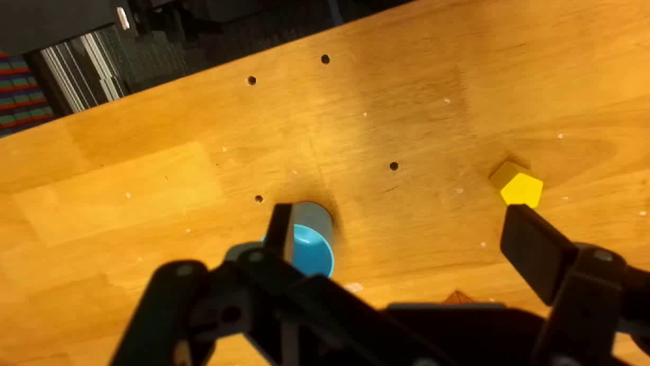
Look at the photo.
What is the distance between the camera and the spot at pixel (214, 112)?
0.442 m
What is the distance between the camera and the spot at pixel (73, 333)?
0.587 m
What is the distance between the camera and the spot at pixel (115, 303)?
0.557 m
What is the distance between the camera and the spot at pixel (510, 175)?
0.395 m
What is the distance between the camera and the spot at pixel (393, 194)?
0.444 m
What is the distance between the camera and the spot at pixel (153, 105)?
0.450 m
Quick one: depth of the spot at pixel (73, 23)?
0.411 m
